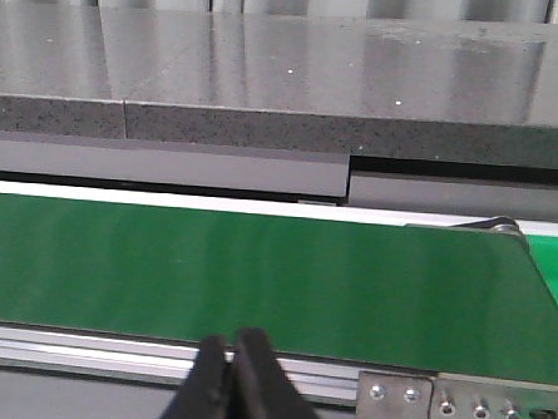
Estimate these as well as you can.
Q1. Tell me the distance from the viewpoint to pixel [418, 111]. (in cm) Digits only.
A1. 59.0

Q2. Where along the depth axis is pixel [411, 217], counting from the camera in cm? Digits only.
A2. 60.4

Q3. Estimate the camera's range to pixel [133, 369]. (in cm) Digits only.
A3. 31.0

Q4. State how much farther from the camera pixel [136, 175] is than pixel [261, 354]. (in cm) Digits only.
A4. 52.2

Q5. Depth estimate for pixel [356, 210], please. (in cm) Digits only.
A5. 61.3

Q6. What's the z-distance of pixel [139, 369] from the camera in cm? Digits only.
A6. 30.9

